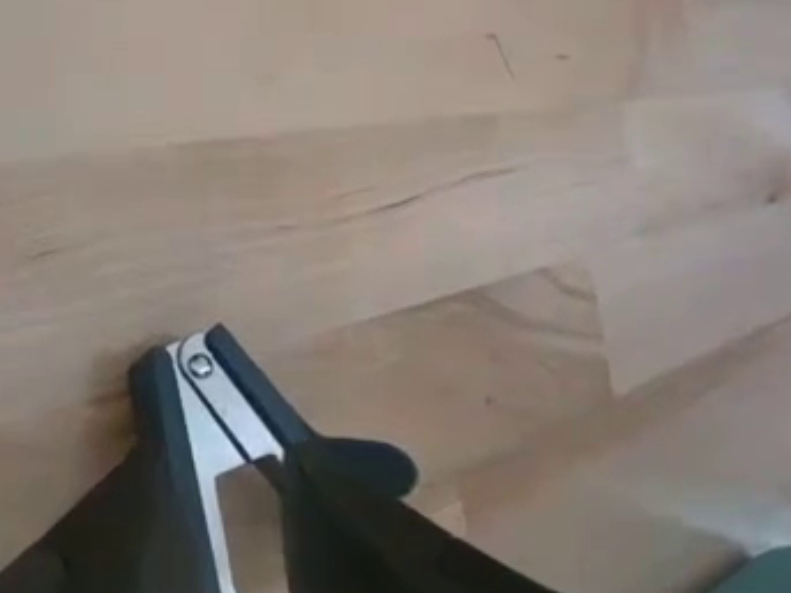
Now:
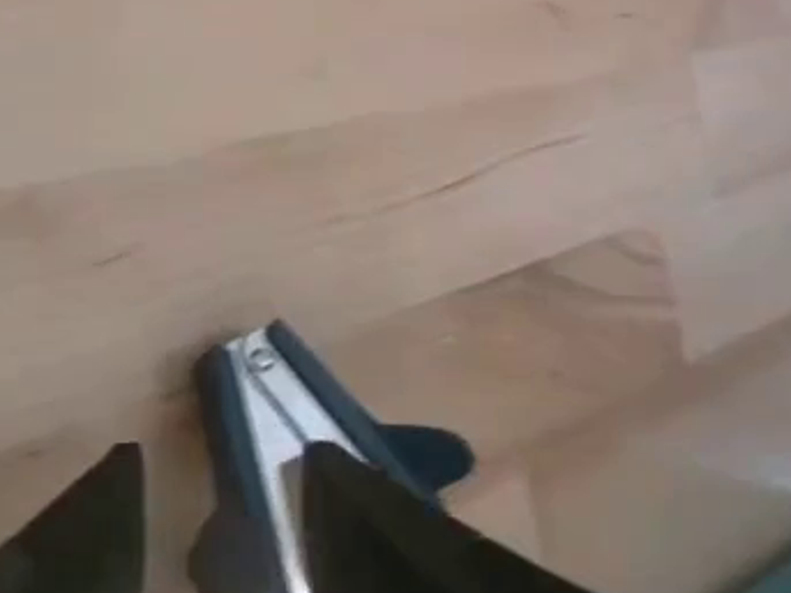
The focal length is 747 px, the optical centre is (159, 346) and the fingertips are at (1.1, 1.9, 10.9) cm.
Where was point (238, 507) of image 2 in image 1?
[171, 520]
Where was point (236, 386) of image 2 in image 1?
[175, 391]
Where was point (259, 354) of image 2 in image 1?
[198, 359]
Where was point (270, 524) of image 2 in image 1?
[206, 538]
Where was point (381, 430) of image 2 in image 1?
[323, 443]
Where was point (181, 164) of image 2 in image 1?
[123, 160]
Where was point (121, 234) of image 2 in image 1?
[57, 227]
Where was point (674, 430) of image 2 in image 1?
[600, 463]
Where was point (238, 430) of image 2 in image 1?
[174, 437]
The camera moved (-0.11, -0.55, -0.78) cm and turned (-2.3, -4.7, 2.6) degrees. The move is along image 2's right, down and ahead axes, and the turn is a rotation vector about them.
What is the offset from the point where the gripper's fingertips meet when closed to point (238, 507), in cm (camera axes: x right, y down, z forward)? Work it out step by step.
Match in image 1: (171, 520)
Lens distortion: small
Without the rotation = (171, 520) rotated by (2.3, 4.7, -2.6) degrees = (239, 487)
Parallax in y = 487 - 507 = -20 px
Pixels from centre = 487 - 346 = 141 px
Depth = (focal length * move down - pixels from centre * move ahead) / parallax = (747 * (-0.55) - 141 * (-0.78)) / (-20) = (-410.85 - (-109.98)) / (-20) = -300.87 / (-20) = 15.0 cm
Right of the camera = (x - centre x) * depth / focal length = (238 - 159) * 15.0 / 747 = 1.6 cm
Down from the camera = (y - centre y) * depth / focal length = (507 - 346) * 15.0 / 747 = 3.2 cm
Offset = (right, down, depth) - fingertips = (1.6, 3.2, 15.0) - (1.1, 1.9, 10.9) = (0.5, 1.3, 4.1) cm
Between the fingers? no
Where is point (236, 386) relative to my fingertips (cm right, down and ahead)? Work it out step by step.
Match in image 1: (175, 391)
Lens distortion: small
Without the rotation = (175, 391) rotated by (2.3, 4.7, -2.6) degrees = (238, 359)
Parallax in y = 359 - 386 = -27 px
Pixels from centre = 359 - 346 = 13 px
Depth = (focal length * move down - pixels from centre * move ahead) / parallax = (747 * (-0.55) - 13 * (-0.78)) / (-27) = (-410.85 - (-10.14)) / (-27) = -400.71 / (-27) = 14.8 cm
Right of the camera = (x - centre x) * depth / focal length = (236 - 159) * 14.8 / 747 = 1.5 cm
Down from the camera = (y - centre y) * depth / focal length = (386 - 346) * 14.8 / 747 = 0.8 cm
Offset = (right, down, depth) - fingertips = (1.5, 0.8, 14.8) - (1.1, 1.9, 10.9) = (0.4, -1.1, 3.9) cm
Between the fingers? no
